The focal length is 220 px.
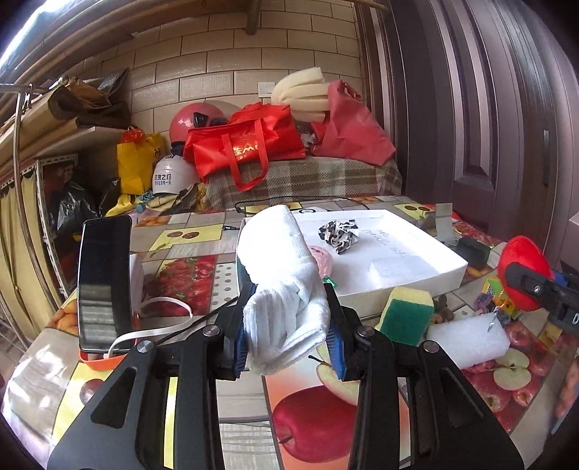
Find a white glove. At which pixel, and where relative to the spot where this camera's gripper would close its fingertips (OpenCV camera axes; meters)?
[278,260], offset (-0.004, -0.023, -0.020)

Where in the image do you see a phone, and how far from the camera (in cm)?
(103,282), 17.3 cm

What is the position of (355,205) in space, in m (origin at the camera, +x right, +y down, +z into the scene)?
(0.195, -0.088, 0.609)

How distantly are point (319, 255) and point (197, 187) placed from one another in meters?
0.684

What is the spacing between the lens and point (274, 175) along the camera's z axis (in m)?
0.725

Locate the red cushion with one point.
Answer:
(517, 260)

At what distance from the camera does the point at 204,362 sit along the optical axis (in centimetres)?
6.1

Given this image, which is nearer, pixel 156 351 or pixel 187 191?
pixel 156 351

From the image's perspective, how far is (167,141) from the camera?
2.844 feet

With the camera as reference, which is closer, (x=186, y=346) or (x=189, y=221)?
(x=186, y=346)

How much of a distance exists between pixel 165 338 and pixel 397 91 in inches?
41.35

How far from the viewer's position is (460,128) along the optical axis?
23.40 inches

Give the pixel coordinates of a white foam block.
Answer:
(466,338)

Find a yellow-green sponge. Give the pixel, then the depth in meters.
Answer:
[406,314], 0.157 meters

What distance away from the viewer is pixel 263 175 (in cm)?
66.5

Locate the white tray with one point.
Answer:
(415,285)

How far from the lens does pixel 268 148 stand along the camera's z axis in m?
0.663

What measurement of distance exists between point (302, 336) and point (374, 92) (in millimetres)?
1076

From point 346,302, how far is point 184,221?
0.483 m

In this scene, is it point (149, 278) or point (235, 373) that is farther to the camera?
point (149, 278)

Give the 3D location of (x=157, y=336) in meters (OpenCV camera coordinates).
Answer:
(-0.135, 0.104, 0.188)

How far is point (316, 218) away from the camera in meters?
0.427

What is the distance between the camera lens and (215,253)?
0.376 metres
